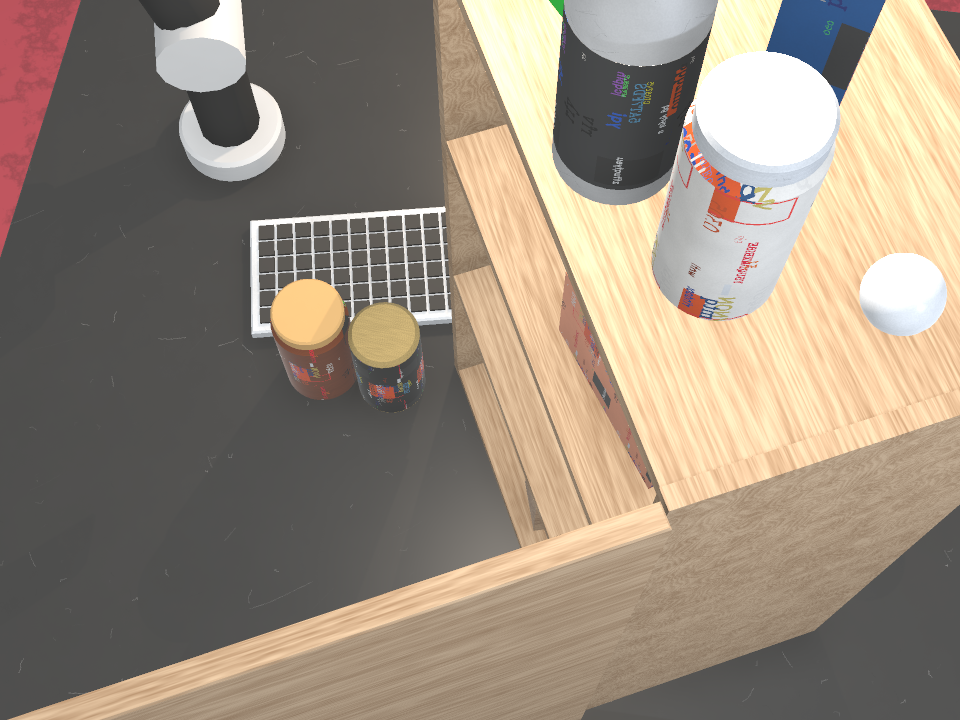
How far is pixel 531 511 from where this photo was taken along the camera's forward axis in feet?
3.980

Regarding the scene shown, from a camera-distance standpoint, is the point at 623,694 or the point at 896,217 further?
the point at 623,694

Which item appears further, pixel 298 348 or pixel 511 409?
pixel 298 348

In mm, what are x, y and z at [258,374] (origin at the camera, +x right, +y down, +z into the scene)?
(-222, 15, 1300)

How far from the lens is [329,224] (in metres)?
1.351

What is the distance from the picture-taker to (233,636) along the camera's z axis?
1.198m

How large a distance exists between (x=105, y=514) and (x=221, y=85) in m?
0.426

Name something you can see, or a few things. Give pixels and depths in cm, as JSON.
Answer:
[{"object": "can", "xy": [387, 356], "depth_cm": 117.5}, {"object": "jar", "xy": [743, 183], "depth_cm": 50.8}]

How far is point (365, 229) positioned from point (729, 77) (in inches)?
33.91

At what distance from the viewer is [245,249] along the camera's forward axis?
1356 mm

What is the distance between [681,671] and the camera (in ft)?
3.756

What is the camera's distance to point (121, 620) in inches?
47.41

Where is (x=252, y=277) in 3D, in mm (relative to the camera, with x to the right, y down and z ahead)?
(-233, -84, 1328)

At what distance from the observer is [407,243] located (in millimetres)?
1339

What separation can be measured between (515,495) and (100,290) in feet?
1.577

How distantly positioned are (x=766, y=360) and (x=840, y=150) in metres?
0.125

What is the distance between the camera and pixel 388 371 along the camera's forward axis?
1183 mm
